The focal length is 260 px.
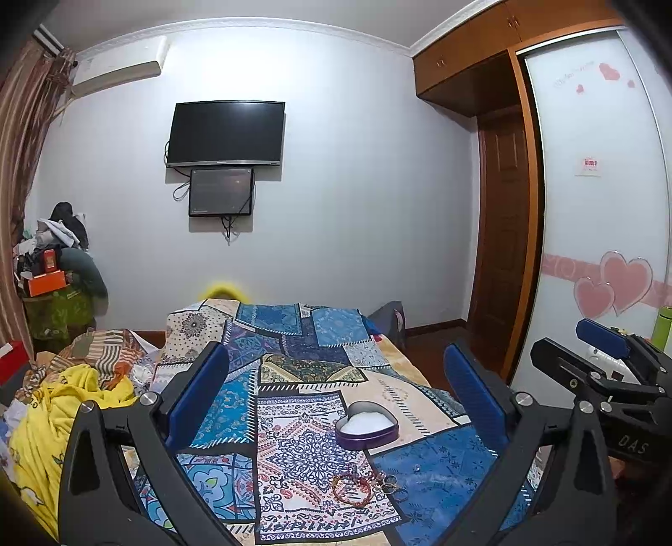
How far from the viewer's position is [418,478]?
25.5 cm

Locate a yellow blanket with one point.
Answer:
[51, 420]

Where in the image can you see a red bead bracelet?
(352,489)

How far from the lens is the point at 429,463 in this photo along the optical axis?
0.278 meters

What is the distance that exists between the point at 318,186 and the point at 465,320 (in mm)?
1824

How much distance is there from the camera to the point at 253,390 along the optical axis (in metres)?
0.469

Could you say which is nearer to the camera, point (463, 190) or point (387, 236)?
point (387, 236)

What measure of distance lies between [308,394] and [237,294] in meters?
1.243

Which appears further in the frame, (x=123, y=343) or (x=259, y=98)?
(x=259, y=98)

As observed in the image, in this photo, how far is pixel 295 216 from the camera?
161.3 centimetres

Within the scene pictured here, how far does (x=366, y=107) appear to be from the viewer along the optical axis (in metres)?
1.614

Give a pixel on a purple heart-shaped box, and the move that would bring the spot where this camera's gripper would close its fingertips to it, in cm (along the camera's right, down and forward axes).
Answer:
(366, 425), offset (5.0, 22.0, 23.8)

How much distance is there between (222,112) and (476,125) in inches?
84.68

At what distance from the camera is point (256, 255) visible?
62.16 inches

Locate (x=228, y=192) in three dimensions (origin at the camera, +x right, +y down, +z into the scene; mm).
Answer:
(-637, -459, 1378)

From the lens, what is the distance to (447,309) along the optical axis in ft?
7.266

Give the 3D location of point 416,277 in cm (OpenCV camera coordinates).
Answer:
(63.6, 5.7, 201.0)

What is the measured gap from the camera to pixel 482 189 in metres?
1.966

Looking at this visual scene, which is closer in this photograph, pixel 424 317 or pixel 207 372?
pixel 207 372

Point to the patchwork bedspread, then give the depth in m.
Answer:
[294,366], 0.561 m

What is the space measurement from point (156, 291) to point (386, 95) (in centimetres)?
217.0

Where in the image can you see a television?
(226, 133)
